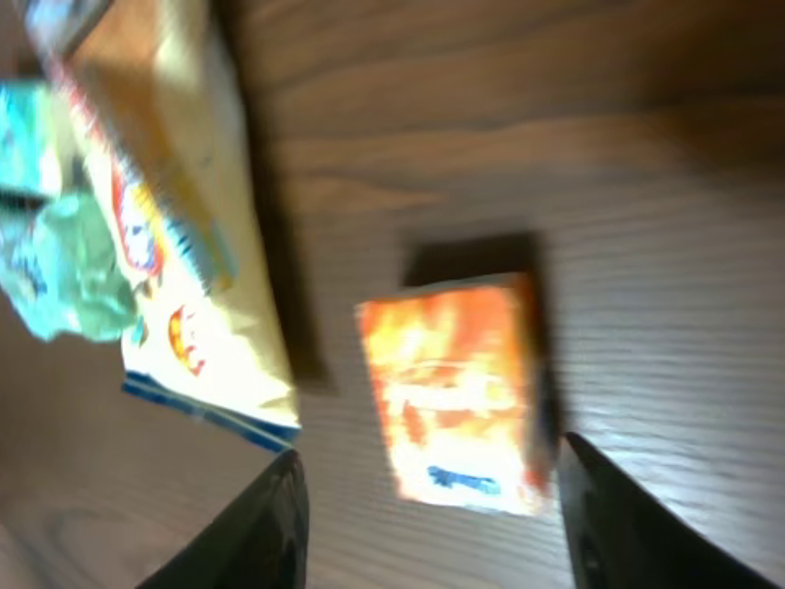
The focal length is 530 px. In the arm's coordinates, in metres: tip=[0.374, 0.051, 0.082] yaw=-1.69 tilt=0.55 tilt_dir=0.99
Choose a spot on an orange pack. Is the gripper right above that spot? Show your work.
Orange pack: at (445, 336)
Where the gripper would land: (532, 372)
Gap right in the picture ≈ -0.022 m
Gap up in the picture ≈ 0.010 m
Picture right, in the arm's axes = (cos(yaw), sin(yaw)) = (cos(-1.69), sin(-1.69)) = (-0.119, -0.993)
Picture up, in the arm's axes = (-sin(yaw), cos(yaw)) = (0.993, -0.119)
Move = gap right × picture right + gap up × picture up = -0.022 × (-0.119, -0.993) + 0.010 × (0.993, -0.119) = (0.013, 0.021) m
Goal = tip + move = (0.374, 0.051) + (0.013, 0.021) = (0.387, 0.072) m
Distance to move = √(0.013² + 0.021²) = 0.025 m
Lined up (within 0.02 m)? 0.025 ≥ 0.02, so no
